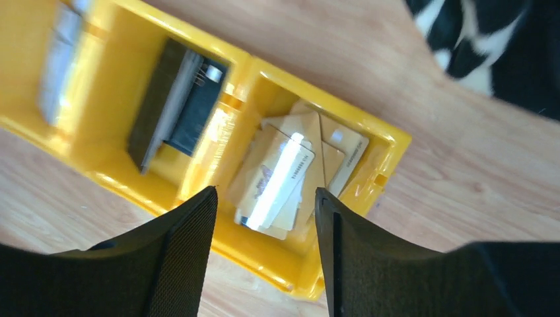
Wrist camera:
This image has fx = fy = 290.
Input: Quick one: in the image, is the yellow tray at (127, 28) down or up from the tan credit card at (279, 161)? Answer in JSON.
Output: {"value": "up"}
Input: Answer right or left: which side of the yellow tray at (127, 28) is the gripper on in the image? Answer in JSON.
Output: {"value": "right"}
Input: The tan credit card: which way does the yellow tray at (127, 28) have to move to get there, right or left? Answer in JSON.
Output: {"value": "right"}
